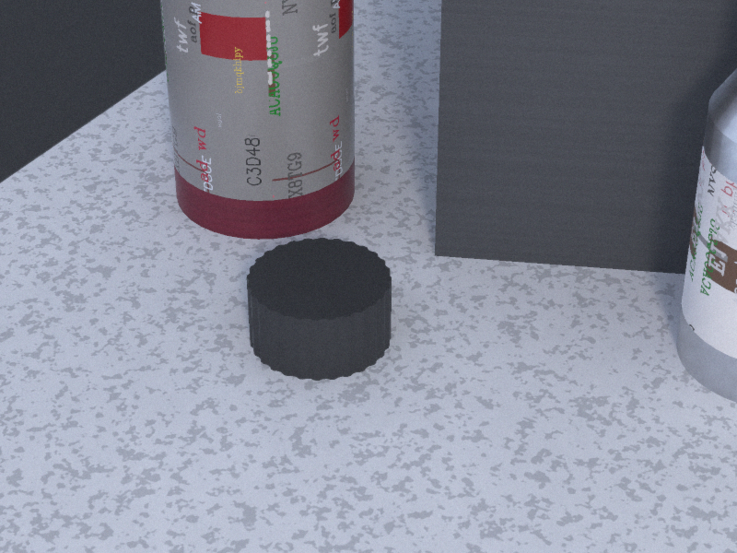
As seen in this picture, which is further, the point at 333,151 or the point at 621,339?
the point at 333,151

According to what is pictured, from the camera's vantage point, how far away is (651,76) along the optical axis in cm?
47.5

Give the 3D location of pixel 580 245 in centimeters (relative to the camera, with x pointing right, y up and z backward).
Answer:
(6.7, 1.0, -51.1)

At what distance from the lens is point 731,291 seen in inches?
17.41

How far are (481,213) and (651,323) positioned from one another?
64 mm

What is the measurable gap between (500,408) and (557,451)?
0.023m

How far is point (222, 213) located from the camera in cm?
52.6

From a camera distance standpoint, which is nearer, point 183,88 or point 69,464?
point 69,464

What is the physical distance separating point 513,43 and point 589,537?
0.149 metres

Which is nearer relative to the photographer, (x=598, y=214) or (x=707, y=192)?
(x=707, y=192)

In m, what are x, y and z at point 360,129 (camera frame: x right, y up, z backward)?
(-0.003, 0.054, -0.589)

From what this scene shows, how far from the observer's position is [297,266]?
0.478 meters

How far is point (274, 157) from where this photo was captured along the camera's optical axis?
0.512 meters

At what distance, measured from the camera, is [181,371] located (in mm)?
471

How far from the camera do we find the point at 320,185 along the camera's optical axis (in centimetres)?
52.5

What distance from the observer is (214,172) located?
0.519 metres

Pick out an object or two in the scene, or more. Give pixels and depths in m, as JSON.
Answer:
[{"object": "cap", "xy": [320, 308], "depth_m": 0.460}]
